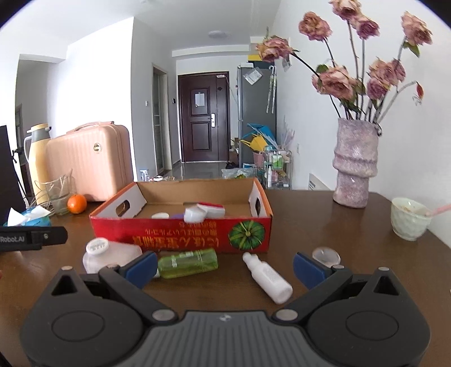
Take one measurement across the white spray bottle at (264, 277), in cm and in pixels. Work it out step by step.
Actual size ≈ 3.0 cm
Endpoints: (258, 285), (273, 268)
Size in the image = √((273 − 258)² + (285 − 268)²) = 23 px
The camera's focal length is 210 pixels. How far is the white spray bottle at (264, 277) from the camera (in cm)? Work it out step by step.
Depth = focal length × actual size ÷ size in the image = 210 × 3.0 ÷ 23 = 27.4 cm
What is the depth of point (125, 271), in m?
0.092
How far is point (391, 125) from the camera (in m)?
0.520
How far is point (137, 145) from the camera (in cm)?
277.3
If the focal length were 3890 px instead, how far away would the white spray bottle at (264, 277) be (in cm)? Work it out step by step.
Depth = focal length × actual size ÷ size in the image = 3890 × 3.0 ÷ 23 = 507.4 cm
